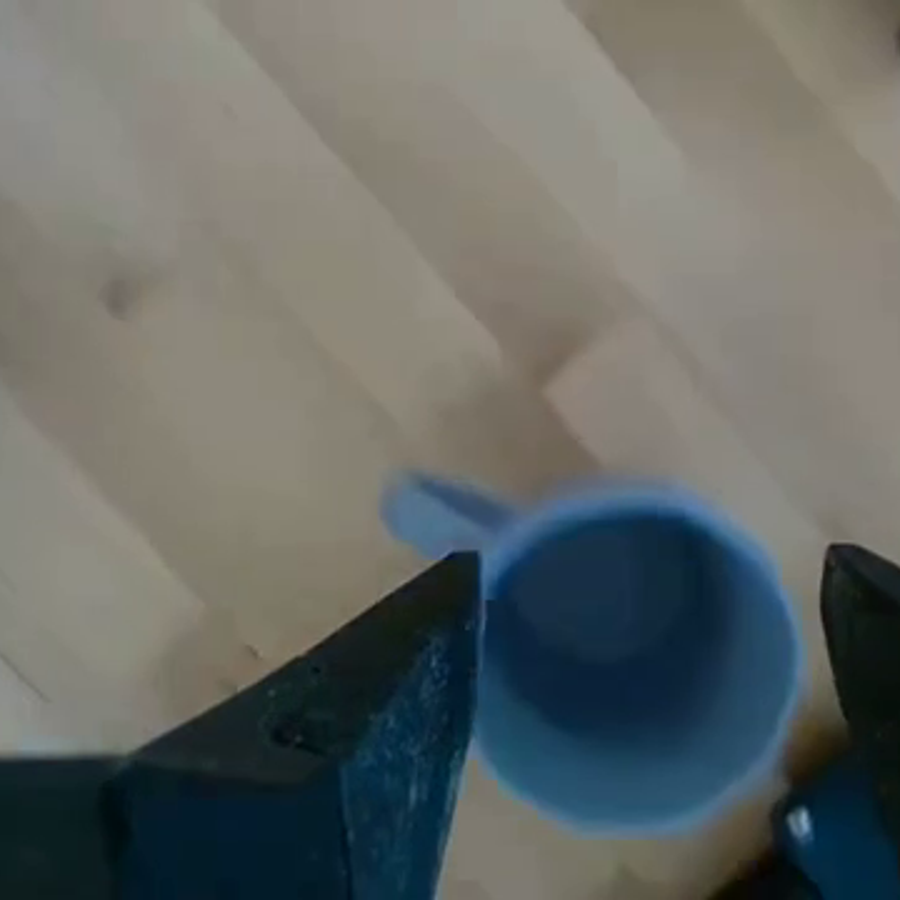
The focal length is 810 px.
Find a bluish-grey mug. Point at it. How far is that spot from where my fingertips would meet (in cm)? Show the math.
Where the fingertips would meet: at (653, 587), depth: about 10.9 cm
Bluish-grey mug: at (641, 633), depth: about 28.8 cm
Ahead = object depth - fingertip depth = 28.8 - 10.9 = 17.9 cm
Right of the fingertips: about 1.3 cm
Down from the fingertips: about 4.7 cm
Distance = sqrt(ahead^2 + right^2 + down^2) = sqrt(17.9^2 + 1.3^2 + 4.7^2) = 18.6 cm
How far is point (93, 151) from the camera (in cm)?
27.4
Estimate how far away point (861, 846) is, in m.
0.289
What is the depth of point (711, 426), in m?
0.293
